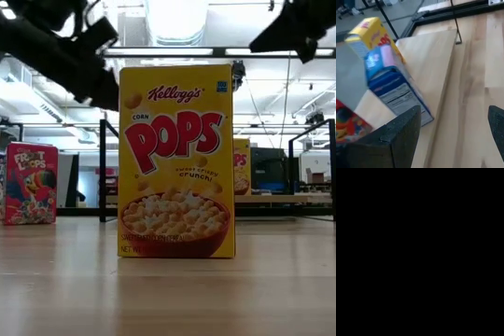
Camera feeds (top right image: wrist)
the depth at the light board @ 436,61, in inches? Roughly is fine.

14 inches

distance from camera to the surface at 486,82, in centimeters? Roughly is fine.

31 centimeters

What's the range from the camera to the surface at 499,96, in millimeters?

275 millimeters

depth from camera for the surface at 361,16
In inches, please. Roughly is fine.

158 inches

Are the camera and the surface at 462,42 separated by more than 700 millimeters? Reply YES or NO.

NO

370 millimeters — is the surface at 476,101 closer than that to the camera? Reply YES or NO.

YES

